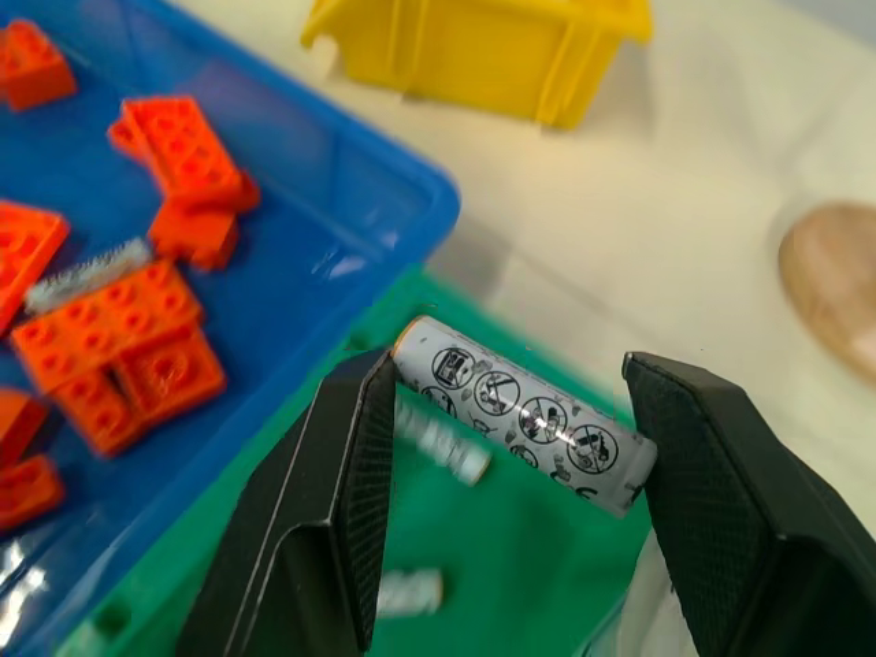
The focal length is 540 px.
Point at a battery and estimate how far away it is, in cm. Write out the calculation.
Pixel: (564, 437)
Edge pixels: (398, 341), (643, 484)
Apparent size = sqrt((643 - 398)^2 + (484 - 341)^2) = 284 px
Actual size ≈ 4.7 cm
Depth = focal length * actual size / apparent size = 540 * 4.7 / 284 = 8.9 cm
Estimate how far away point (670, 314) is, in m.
0.29
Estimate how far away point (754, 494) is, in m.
0.06
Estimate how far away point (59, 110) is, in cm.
26.1
